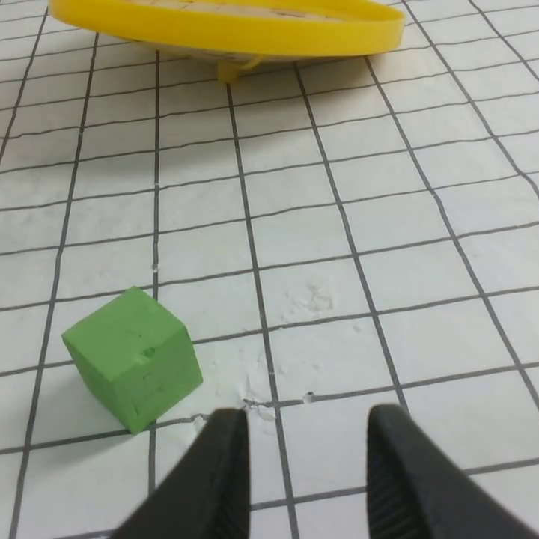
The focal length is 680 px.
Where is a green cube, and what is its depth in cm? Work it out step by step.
Pixel: (134, 360)
Edge pixels: (101, 307), (172, 407)
Size in the image = sqrt((172 - 101)^2 + (407 - 307)^2) = 123 px
Actual size: about 4.8 cm
Distance from the camera = focal length * actual size / size in the image = 680 * 4.8 / 123 = 26.5 cm
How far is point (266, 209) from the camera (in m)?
0.361
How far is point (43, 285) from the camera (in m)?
0.335
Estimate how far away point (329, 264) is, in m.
0.324
